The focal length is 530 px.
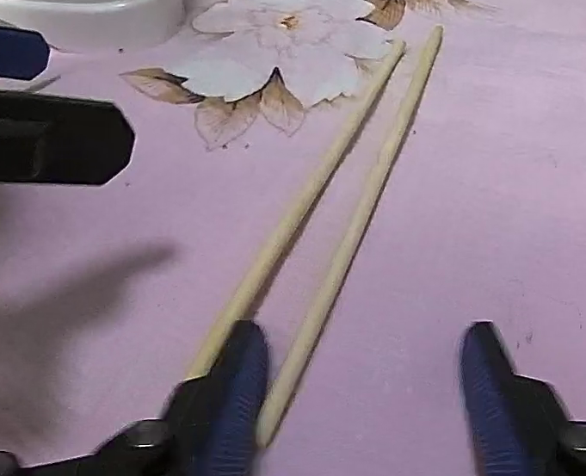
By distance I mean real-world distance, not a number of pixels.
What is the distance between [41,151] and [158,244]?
0.057 m

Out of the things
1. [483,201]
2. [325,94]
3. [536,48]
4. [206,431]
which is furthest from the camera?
[536,48]

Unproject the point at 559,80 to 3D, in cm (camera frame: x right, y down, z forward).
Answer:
(11.1, -6.6, 19.5)

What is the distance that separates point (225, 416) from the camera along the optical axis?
9.1cm

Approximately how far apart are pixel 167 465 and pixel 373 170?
0.376 feet

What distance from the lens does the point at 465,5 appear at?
238 mm

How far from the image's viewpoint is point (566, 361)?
12.0 centimetres

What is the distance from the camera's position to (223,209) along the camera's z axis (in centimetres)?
15.6

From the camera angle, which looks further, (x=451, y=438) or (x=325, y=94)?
(x=325, y=94)

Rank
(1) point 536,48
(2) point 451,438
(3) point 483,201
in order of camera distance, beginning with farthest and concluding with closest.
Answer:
1. (1) point 536,48
2. (3) point 483,201
3. (2) point 451,438

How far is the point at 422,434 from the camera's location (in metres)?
0.113

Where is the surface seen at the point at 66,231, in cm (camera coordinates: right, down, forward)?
(-6.8, -0.1, 14.9)

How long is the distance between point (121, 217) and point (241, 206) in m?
0.036

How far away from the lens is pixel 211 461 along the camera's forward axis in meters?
0.080

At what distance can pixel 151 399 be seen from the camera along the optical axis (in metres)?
0.118

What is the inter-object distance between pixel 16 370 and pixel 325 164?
11.1 centimetres

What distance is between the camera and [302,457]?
0.362 ft

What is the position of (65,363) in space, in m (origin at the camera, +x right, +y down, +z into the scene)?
(-0.058, 0.032, 0.123)

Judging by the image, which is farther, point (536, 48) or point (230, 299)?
point (536, 48)

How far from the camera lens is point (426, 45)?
214mm

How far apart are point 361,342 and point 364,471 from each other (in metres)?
0.033

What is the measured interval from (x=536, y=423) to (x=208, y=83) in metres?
0.159
